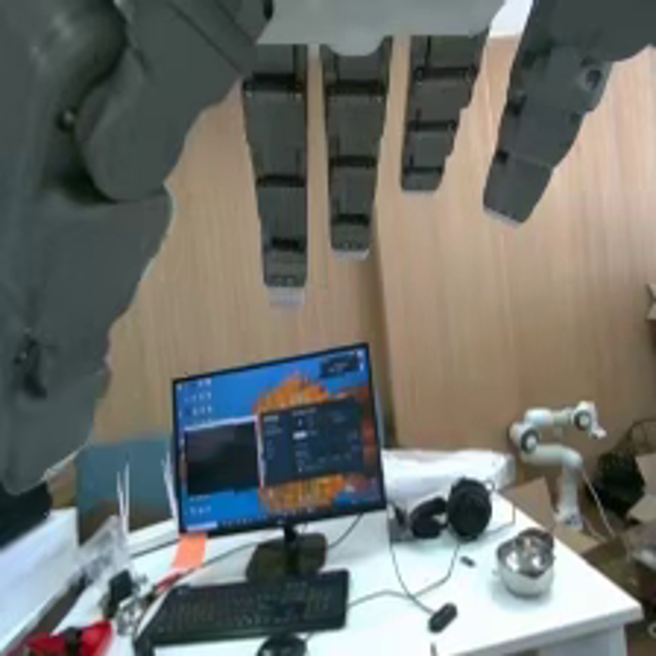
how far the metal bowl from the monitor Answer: about 60.1 cm
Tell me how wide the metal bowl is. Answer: about 9.9 cm
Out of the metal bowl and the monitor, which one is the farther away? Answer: the monitor
